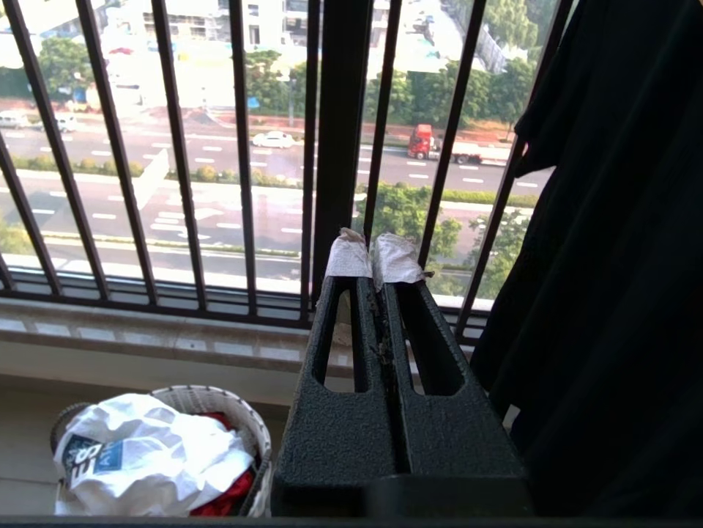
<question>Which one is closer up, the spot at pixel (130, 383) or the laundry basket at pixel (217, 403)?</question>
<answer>the laundry basket at pixel (217, 403)</answer>
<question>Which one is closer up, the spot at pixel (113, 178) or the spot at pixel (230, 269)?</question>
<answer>the spot at pixel (113, 178)</answer>
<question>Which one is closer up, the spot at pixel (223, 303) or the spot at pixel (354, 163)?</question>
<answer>the spot at pixel (354, 163)</answer>
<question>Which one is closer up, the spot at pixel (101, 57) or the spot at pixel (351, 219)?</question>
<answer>the spot at pixel (101, 57)</answer>
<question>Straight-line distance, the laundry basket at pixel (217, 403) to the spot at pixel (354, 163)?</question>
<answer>22.7 inches</answer>
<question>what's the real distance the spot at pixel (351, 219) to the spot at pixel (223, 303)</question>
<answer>15.8 inches</answer>
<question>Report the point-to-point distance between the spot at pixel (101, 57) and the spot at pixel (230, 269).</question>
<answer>21.0 inches</answer>
